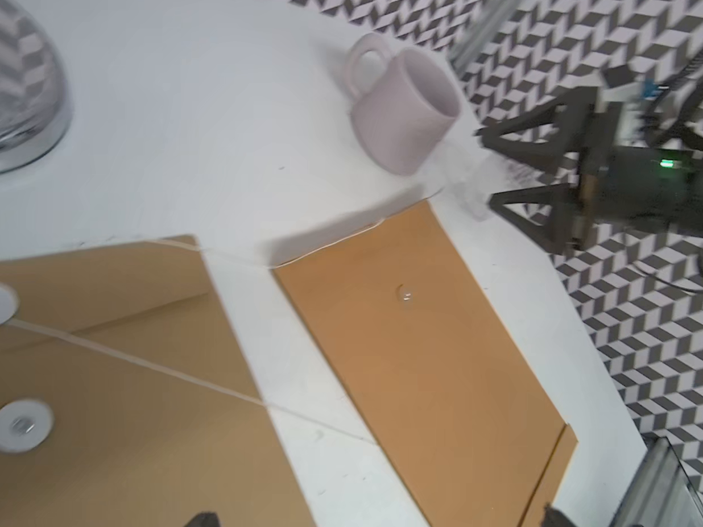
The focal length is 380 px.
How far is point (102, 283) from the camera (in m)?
0.24
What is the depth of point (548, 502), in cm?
40.4
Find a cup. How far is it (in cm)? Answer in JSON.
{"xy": [404, 113], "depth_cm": 40.3}
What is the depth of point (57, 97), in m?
0.26
